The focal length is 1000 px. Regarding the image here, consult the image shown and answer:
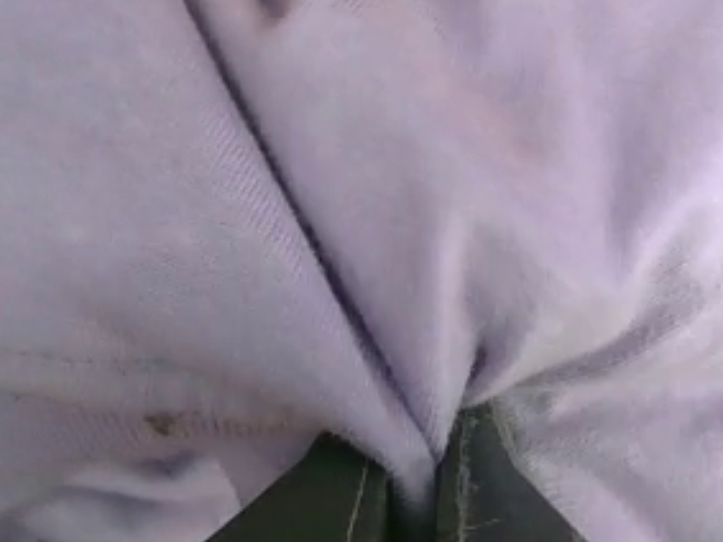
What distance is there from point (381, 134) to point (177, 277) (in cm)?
2.9

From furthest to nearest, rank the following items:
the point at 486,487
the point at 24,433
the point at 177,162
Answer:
the point at 24,433
the point at 177,162
the point at 486,487

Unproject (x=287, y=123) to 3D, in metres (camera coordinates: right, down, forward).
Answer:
(-0.009, -0.018, 0.120)

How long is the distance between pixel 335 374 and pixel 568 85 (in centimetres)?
4.9

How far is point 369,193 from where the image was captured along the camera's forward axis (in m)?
0.12

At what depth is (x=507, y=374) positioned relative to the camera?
11.4cm

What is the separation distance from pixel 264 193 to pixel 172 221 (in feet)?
0.04

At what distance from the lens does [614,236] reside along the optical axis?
0.12 metres

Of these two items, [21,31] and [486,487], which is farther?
[21,31]

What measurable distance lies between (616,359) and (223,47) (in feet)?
0.20

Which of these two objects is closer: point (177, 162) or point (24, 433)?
point (177, 162)

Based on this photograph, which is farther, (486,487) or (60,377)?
(60,377)

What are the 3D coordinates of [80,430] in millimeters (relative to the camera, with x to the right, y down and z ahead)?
(-38, 22, 144)

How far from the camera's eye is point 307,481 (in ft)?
0.33

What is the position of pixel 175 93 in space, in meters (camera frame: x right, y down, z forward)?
(-0.022, -0.021, 0.122)

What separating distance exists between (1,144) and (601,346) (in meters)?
0.08

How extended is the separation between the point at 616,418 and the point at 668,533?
19 millimetres

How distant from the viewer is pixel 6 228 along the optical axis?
125 mm

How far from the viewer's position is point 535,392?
0.396 ft

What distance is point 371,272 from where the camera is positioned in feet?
0.37

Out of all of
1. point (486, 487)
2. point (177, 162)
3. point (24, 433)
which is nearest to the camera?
point (486, 487)

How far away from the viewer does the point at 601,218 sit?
118mm

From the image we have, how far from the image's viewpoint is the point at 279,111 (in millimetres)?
121
